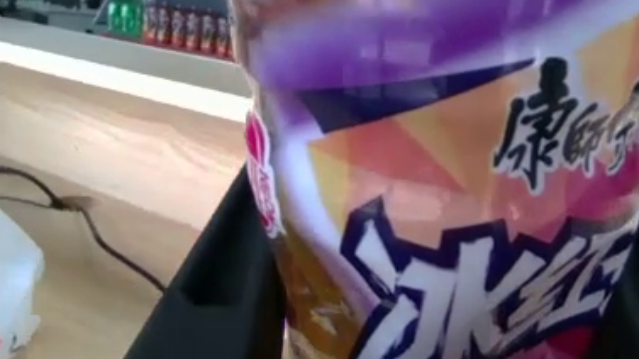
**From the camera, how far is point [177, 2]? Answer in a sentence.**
The z-distance from the camera to point [177, 2] is 2297 mm.

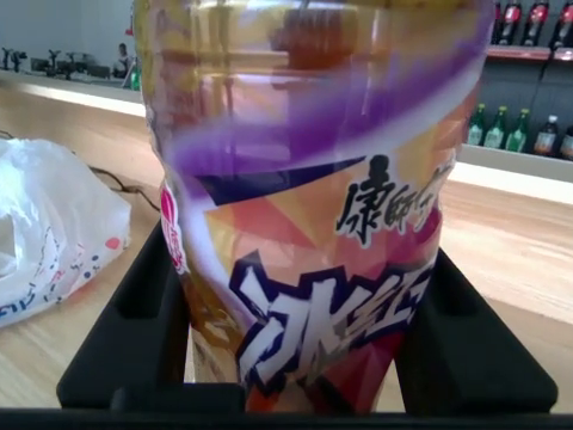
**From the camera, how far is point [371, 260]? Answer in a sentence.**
The z-distance from the camera to point [371, 260] is 73 mm.

